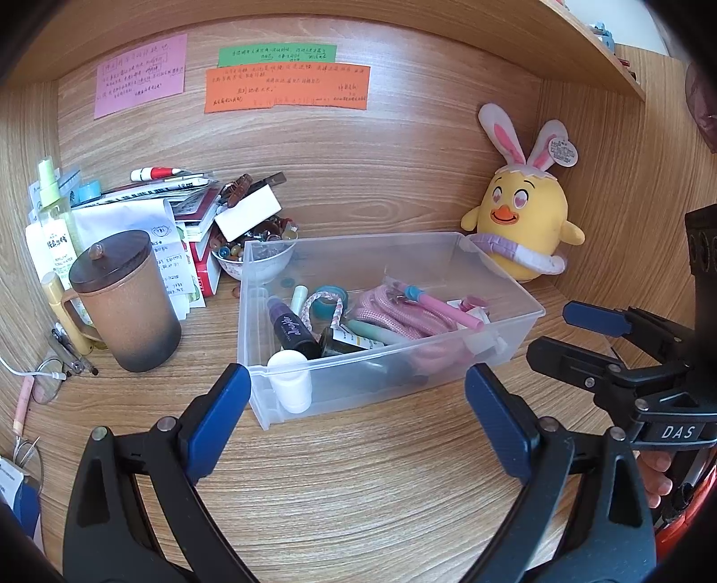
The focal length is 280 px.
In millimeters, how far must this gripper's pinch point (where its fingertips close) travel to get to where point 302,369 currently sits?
39

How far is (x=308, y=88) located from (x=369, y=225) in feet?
0.726

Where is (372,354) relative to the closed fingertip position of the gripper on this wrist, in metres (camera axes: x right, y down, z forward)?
(0.009, 0.004, 0.034)

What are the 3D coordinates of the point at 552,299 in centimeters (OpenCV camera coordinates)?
(30.9, 1.4, 35.9)

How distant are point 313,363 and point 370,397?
2.91 inches

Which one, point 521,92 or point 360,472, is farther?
point 521,92

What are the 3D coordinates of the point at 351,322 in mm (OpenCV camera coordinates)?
(-6, 30, 257)

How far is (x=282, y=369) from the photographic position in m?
0.148

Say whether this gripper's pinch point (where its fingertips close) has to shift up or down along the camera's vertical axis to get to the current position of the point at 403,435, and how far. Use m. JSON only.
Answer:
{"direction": "down", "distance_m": 0.079}

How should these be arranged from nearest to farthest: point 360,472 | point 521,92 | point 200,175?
point 360,472, point 200,175, point 521,92

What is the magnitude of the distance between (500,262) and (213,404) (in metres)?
0.377

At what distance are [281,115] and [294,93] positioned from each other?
34mm

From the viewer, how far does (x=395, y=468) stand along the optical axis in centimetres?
17.0

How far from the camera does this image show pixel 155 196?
18.9 cm

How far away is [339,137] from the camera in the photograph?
323 millimetres

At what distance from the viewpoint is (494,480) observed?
0.157 metres

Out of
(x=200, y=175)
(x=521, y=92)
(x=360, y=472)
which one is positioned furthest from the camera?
(x=521, y=92)

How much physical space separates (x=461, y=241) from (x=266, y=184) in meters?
0.240

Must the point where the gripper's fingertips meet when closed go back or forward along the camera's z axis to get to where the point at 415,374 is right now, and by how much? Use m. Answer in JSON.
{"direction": "forward", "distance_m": 0.070}

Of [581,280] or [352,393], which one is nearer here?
[352,393]

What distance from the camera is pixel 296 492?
149 mm

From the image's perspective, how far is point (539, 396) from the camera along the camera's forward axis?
22.0 cm

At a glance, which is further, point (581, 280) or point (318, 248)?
point (581, 280)

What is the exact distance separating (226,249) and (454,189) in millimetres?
353

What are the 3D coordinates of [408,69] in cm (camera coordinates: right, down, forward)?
(6.8, -29.9, 28.0)

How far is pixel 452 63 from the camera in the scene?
0.279 meters

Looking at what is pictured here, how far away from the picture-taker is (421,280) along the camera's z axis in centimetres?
35.5
